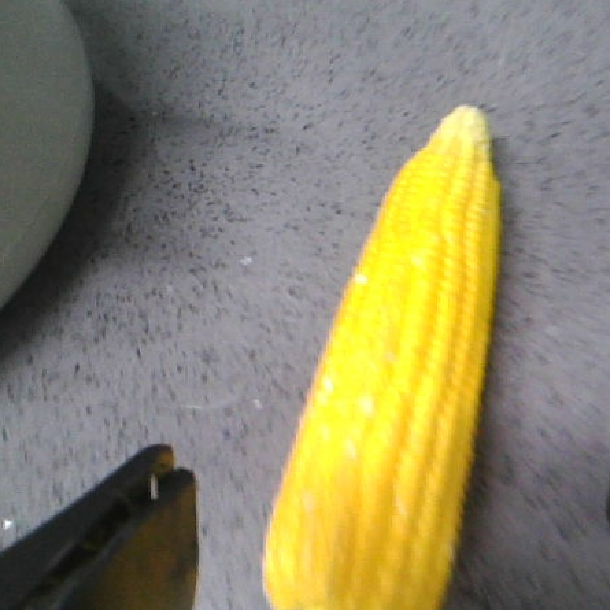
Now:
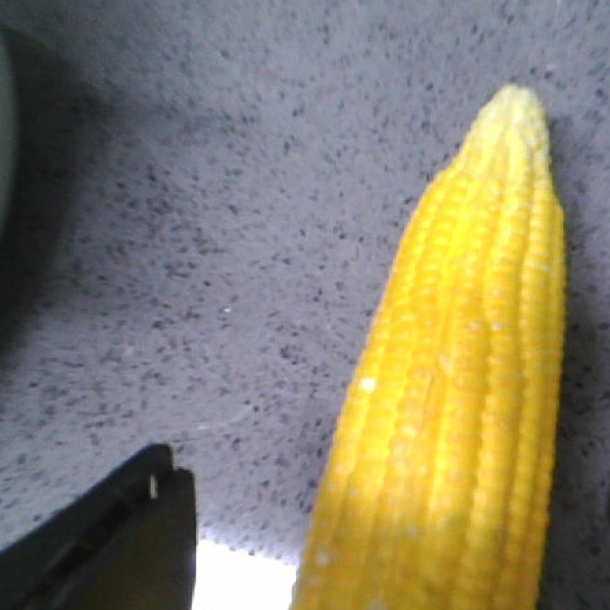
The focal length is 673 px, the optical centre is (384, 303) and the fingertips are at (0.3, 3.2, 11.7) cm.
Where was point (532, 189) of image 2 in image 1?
[477, 163]
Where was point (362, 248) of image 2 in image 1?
[353, 220]
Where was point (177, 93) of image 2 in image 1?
[214, 110]
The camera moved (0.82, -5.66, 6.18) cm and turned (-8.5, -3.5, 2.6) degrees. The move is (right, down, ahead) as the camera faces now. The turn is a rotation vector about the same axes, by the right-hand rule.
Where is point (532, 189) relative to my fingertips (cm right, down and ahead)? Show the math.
Same point in image 1: (477, 163)
Lens distortion: small
Without the rotation = (477, 163) rotated by (8.5, 3.5, -2.6) degrees = (515, 47)
Shift in y = 47 - 189 = -142 px
Pixels from centre = 47 - 303 = -256 px
Depth = (focal length × move down - pixels from centre × move ahead) / shift = (673 × (-5.66) - (-256) × 6.18) / (-142) = (-3809.18 - (-1582.08)) / (-142) = -2227.1 / (-142) = 15.7 cm
Right of the camera = (x - centre x) × depth / focal length = (532 - 384) × 15.7 / 673 = 3.5 cm
Down from the camera = (y - centre y) × depth / focal length = (189 - 303) × 15.7 / 673 = -2.7 cm
From the fingertips = (right, down, depth) - fingertips = (3.5, -2.7, 15.7) - (0.3, 3.2, 11.7) = (3.2, -5.9, 4.0) cm
If I closed now, would that point be between the fingertips? no
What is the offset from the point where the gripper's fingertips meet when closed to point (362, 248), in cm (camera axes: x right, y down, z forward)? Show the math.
Same point in image 1: (353, 220)
Lens distortion: small
Without the rotation = (353, 220) rotated by (8.5, 3.5, -2.6) degrees = (388, 117)
Shift in y = 117 - 248 = -131 px
Pixels from centre = 117 - 303 = -186 px
Depth = (focal length × move down - pixels from centre × move ahead) / shift = (673 × (-5.66) - (-186) × 6.18) / (-131) = (-3809.18 - (-1149.48)) / (-131) = -2659.7 / (-131) = 20.3 cm
Right of the camera = (x - centre x) × depth / focal length = (362 - 384) × 20.3 / 673 = -0.7 cm
Down from the camera = (y - centre y) × depth / focal length = (248 - 303) × 20.3 / 673 = -1.7 cm
From the fingertips = (right, down, depth) - fingertips = (-0.7, -1.7, 20.3) - (0.3, 3.2, 11.7) = (-1.0, -4.9, 8.6) cm
If I closed now, would that point be between the fingertips? no
